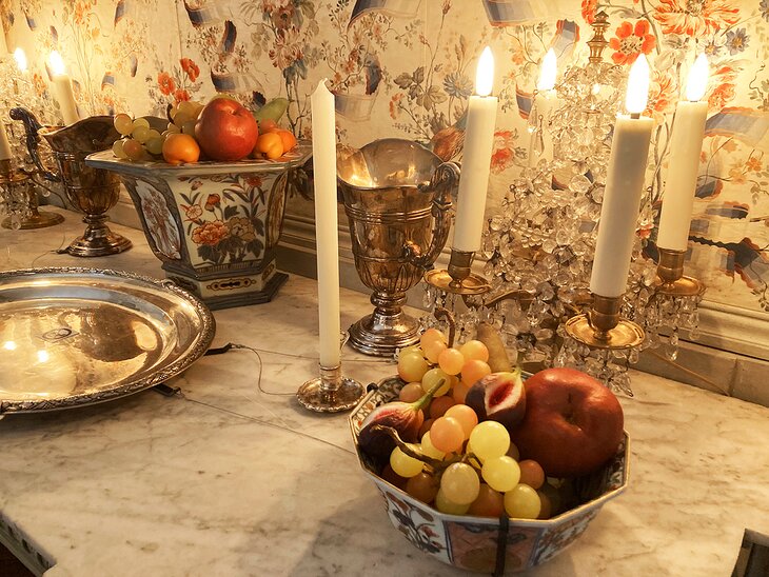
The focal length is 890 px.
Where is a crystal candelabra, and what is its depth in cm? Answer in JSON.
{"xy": [565, 249], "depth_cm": 79.0}
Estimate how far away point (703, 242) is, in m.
0.88
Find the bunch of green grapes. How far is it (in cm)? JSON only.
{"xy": [462, 440], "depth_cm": 61.6}
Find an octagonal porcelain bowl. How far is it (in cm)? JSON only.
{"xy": [487, 531], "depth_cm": 59.2}
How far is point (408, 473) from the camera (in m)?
0.62
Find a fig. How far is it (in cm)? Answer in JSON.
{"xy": [395, 420], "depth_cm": 64.6}
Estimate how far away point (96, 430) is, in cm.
80.8
